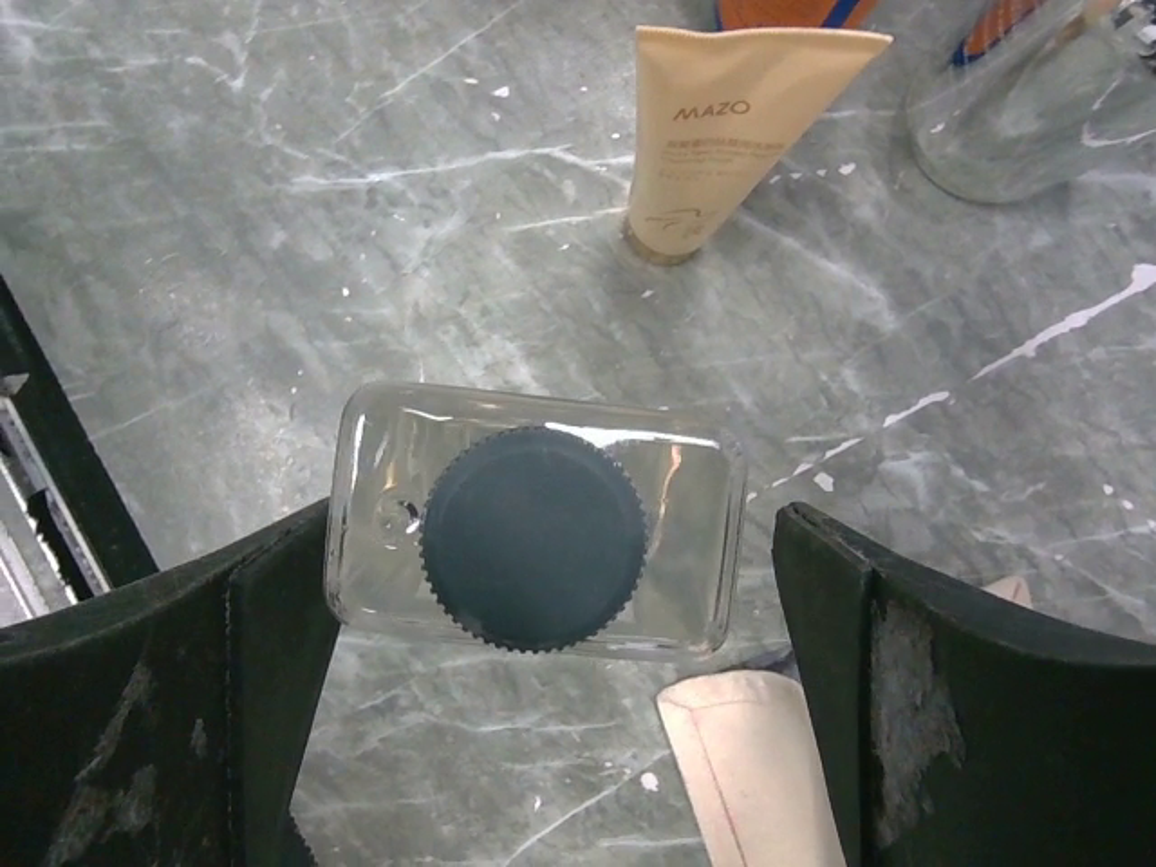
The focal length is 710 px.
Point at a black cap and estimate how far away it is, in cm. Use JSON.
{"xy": [535, 522], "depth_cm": 9.0}
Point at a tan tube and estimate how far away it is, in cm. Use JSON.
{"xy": [728, 100], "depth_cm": 16.7}
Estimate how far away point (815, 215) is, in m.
0.290
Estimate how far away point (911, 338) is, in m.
0.292
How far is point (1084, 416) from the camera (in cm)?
29.5
